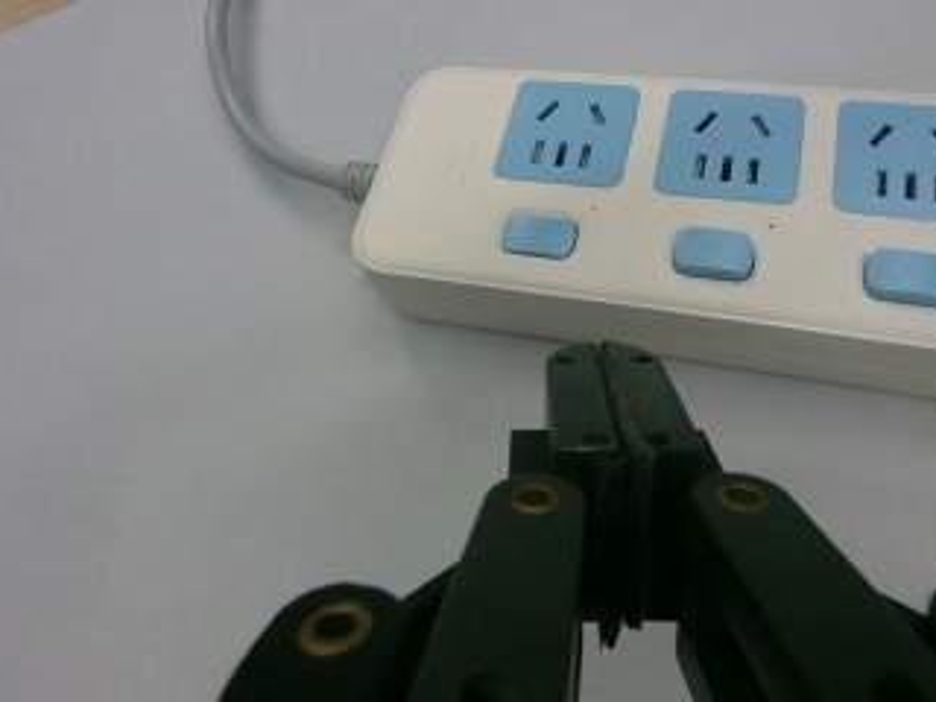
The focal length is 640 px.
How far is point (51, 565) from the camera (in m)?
0.173
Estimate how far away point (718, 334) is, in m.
0.151
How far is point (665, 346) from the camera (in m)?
0.163
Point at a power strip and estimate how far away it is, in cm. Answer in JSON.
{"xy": [808, 232], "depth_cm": 14.7}
